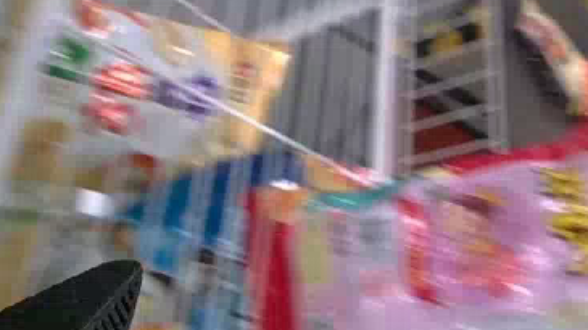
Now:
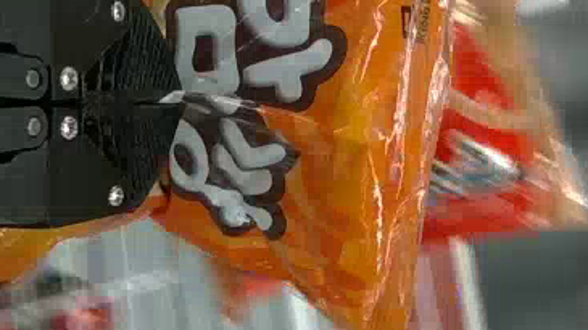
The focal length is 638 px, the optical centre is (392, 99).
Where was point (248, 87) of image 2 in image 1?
out of view
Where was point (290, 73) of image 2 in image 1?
out of view
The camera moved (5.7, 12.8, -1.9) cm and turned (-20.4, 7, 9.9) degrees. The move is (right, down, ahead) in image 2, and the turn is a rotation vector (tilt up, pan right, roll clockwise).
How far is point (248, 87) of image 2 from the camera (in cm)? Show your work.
Match in image 1: out of view, so can't triangulate
Depth by eye ≈ 18.7 cm
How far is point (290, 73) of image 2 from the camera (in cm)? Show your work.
Match in image 1: out of view, so can't triangulate
Depth by eye ≈ 18.4 cm
